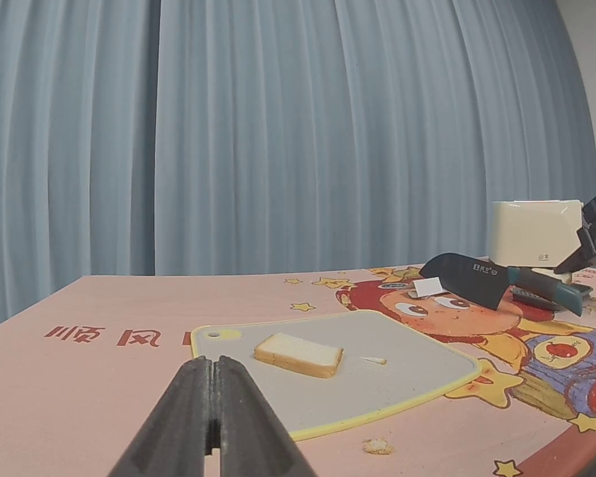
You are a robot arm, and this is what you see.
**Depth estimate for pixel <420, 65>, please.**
Pixel <420, 65> has a depth from the camera of 133.4 cm.

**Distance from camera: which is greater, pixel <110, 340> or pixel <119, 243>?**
Of pixel <110, 340> and pixel <119, 243>, the one sitting further away is pixel <119, 243>.

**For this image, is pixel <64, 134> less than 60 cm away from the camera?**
no

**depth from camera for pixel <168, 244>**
The distance between the lens and pixel <168, 244> is 103.5 cm.

